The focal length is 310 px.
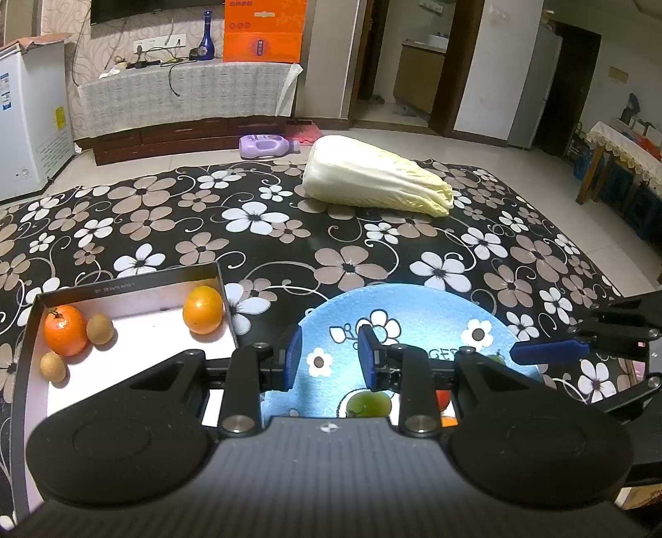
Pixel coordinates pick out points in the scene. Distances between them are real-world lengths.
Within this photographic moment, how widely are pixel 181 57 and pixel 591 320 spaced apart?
212.4cm

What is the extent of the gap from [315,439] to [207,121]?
5.709 feet

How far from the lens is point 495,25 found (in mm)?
1778

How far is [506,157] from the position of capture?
2.441 m

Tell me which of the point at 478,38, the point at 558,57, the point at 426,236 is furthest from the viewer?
the point at 558,57

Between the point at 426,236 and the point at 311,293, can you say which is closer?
the point at 311,293

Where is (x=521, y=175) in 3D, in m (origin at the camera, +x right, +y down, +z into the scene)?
(1.579, -0.699, 2.140)

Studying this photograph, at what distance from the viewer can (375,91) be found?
3.171 metres

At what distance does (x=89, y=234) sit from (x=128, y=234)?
2.38 inches

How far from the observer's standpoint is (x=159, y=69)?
1188 mm

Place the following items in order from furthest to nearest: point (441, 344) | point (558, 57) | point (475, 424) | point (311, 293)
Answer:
point (558, 57) > point (311, 293) > point (441, 344) > point (475, 424)

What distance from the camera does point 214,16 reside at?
51.25 inches

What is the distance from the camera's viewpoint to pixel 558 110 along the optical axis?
105.88 inches

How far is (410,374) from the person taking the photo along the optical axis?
0.084 metres

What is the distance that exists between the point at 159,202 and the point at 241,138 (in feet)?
4.371

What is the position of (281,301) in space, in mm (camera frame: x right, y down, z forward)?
(-42, 36, 268)

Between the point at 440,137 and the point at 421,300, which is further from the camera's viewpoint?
the point at 440,137

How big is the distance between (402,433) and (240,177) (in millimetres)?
431

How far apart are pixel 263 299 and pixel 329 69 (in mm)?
2037

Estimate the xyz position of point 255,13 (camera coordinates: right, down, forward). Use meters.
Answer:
(-0.372, -1.225, 1.142)

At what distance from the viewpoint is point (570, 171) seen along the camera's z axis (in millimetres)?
2819

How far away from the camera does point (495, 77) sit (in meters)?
2.161

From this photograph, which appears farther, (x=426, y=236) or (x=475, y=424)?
(x=426, y=236)
